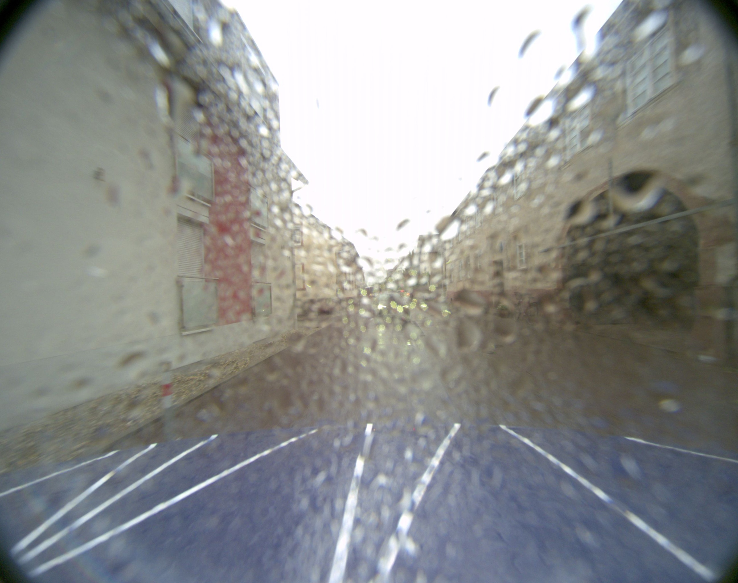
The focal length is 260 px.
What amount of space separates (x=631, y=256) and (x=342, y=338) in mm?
9017

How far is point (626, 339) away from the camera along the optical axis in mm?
6610

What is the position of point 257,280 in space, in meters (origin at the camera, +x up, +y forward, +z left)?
(0.43, 8.36, 3.64)

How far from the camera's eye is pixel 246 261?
742 cm

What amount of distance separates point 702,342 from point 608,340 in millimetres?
2444

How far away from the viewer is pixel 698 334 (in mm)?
4565

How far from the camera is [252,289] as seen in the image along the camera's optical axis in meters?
7.92

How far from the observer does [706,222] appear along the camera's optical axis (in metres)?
4.40

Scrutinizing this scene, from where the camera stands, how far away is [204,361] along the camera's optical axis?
18.9 ft

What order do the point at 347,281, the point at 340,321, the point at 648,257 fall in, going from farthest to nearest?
1. the point at 347,281
2. the point at 340,321
3. the point at 648,257

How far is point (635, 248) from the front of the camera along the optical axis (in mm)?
7447

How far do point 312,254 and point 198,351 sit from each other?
14.3m

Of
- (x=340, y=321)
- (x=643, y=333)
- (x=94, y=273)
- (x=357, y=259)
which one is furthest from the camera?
(x=357, y=259)

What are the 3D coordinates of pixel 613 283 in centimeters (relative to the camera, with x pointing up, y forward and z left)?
(33, 767, -718)

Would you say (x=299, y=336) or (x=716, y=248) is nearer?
(x=716, y=248)

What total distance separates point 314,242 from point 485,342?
14.9 m

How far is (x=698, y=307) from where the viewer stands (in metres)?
4.49

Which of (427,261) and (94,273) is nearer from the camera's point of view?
(94,273)

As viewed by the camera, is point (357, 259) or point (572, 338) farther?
point (357, 259)

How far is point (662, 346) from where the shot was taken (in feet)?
19.2

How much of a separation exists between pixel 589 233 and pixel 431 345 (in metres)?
5.95

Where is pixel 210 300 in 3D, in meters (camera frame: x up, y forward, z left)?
(-0.14, 5.99, 3.69)

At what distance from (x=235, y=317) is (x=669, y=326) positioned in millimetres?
12037
